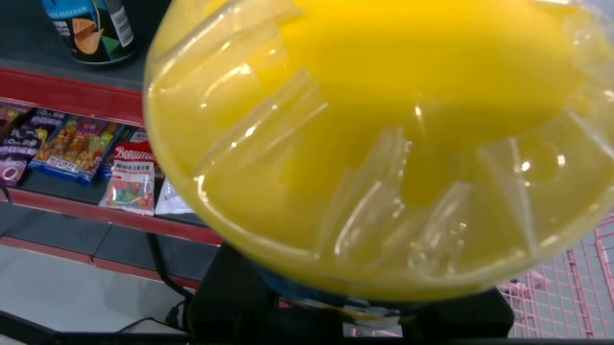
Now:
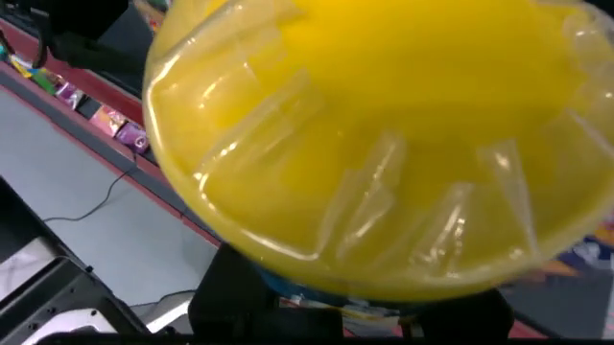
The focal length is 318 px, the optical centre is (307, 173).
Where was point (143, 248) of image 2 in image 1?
[52, 314]
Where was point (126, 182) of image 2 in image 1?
[7, 247]
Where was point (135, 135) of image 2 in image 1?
[3, 167]
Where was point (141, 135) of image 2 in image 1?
[11, 166]
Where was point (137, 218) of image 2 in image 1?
[35, 283]
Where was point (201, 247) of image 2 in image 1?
[130, 288]
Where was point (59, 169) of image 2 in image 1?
out of view
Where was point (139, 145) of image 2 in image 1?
[8, 177]
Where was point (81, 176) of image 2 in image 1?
out of view
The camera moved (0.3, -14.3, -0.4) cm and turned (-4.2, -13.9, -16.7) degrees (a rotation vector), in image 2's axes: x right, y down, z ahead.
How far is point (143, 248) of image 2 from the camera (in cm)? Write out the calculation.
In image 1: (52, 314)
Lens distortion: small
Corrected for the turn = (52, 314) rotated by (4.2, 13.9, 16.7) degrees = (142, 213)
Shift in y = 213 − 248 = -35 px
Pixels from centre = 213 − 173 = 40 px
Depth = (focal length × move down − pixels from centre × move ahead) / shift = (318 × (-14.3) − 40 × (-0.4)) / (-35) = (-4547.4 − (-16)) / (-35) = -4531.4 / (-35) = 129.5 cm
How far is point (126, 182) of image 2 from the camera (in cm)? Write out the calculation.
In image 1: (7, 247)
Lens distortion: small
Corrected for the turn = (7, 247) rotated by (4.2, 13.9, 16.7) degrees = (124, 149)
Shift in y = 149 − 182 = -33 px
Pixels from centre = 149 − 173 = -24 px
Depth = (focal length × move down − pixels from centre × move ahead) / shift = (318 × (-14.3) − (-24) × (-0.4)) / (-33) = (-4547.4 − 9.6) / (-33) = -4557 / (-33) = 138.1 cm
